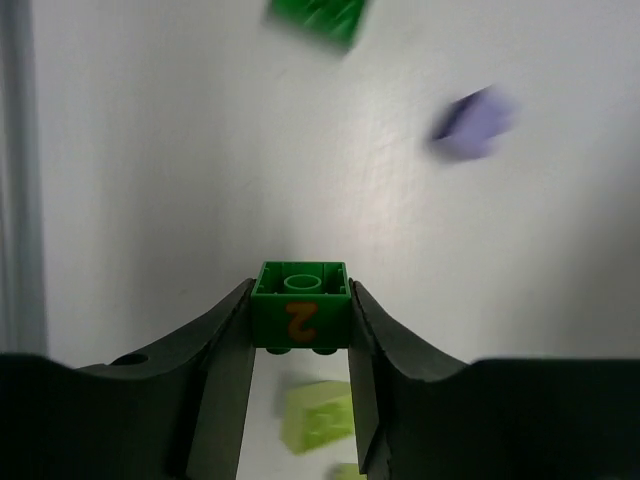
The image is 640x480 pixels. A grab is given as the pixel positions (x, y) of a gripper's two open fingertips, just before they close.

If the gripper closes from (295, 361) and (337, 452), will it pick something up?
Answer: Yes

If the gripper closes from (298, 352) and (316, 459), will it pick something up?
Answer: Yes

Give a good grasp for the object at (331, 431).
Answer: [[267, 407], [362, 405]]

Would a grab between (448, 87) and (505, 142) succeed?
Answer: Yes

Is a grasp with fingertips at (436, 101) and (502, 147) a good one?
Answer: Yes

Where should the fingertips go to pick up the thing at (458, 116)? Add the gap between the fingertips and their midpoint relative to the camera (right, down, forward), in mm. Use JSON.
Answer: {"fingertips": [[437, 106], [499, 147]], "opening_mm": 43, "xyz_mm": [84, -67, 220]}

